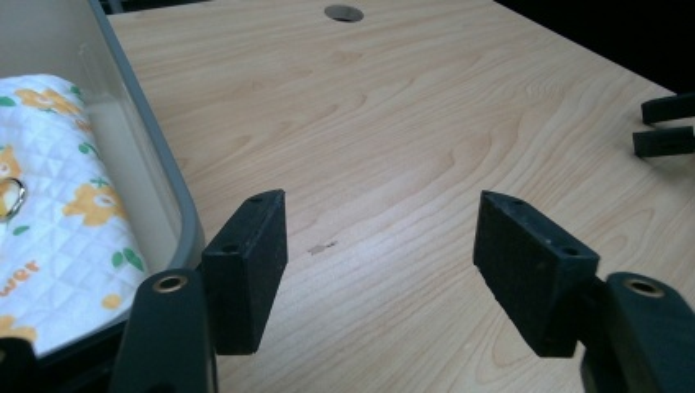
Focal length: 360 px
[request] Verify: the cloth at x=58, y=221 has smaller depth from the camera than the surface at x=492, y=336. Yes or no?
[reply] yes
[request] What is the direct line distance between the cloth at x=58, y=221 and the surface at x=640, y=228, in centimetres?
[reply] 37.5 centimetres
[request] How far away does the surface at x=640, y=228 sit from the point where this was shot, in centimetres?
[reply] 26.7 centimetres
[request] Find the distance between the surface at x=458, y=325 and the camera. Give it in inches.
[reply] 7.9 inches
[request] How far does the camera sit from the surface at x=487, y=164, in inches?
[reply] 11.5 inches
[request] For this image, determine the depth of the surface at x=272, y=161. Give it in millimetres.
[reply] 262 millimetres
